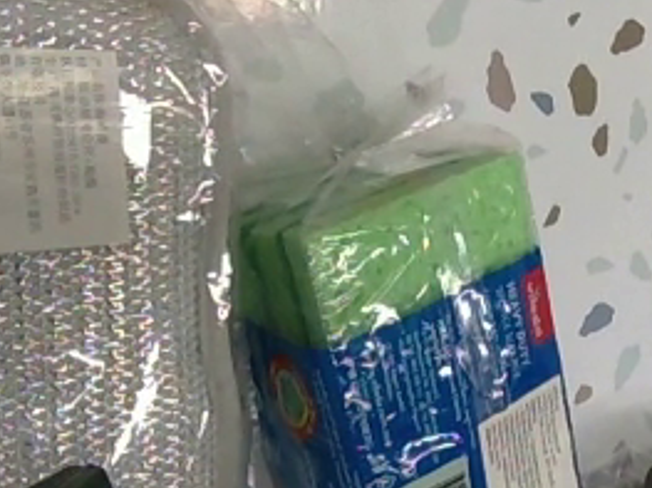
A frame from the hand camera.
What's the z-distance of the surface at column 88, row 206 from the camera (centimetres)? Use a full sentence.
In camera coordinates, the surface at column 88, row 206 has a depth of 20.7 cm.

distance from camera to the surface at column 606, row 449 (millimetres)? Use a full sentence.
From the viewpoint of this photo, the surface at column 606, row 449 is 383 mm away.

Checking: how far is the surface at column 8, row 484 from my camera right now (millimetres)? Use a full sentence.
In this image, the depth of the surface at column 8, row 484 is roughly 207 mm.

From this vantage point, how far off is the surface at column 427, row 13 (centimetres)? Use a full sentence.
Seen from the camera, the surface at column 427, row 13 lies at a depth of 31.6 cm.

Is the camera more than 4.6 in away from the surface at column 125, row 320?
yes

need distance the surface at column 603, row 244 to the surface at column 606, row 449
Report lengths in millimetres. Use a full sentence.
Measured point to point, the surface at column 603, row 244 and the surface at column 606, row 449 are 86 mm apart.

